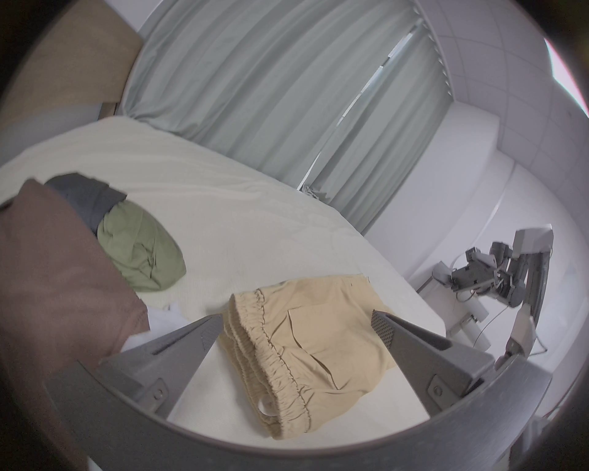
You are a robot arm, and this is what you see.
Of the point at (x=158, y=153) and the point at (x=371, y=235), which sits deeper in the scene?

The point at (x=371, y=235).

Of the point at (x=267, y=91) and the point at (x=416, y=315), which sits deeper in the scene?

The point at (x=267, y=91).

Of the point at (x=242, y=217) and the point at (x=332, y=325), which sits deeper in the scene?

The point at (x=242, y=217).

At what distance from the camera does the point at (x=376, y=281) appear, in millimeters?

About 589 mm.

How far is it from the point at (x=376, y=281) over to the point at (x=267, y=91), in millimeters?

About 1217 mm.

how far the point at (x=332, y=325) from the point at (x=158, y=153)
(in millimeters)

About 708 mm.

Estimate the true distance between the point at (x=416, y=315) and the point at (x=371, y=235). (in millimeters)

About 1699 mm.

